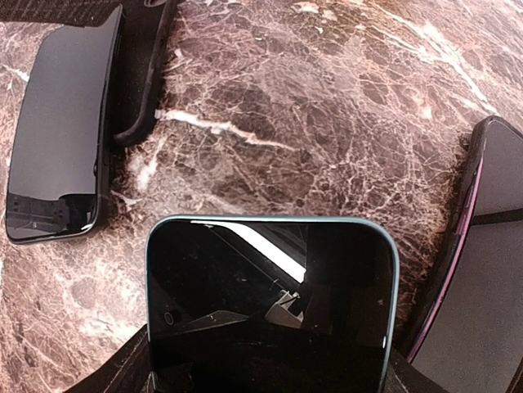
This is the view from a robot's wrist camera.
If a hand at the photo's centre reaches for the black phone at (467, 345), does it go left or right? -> Right.
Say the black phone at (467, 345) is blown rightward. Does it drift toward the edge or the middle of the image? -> The edge.
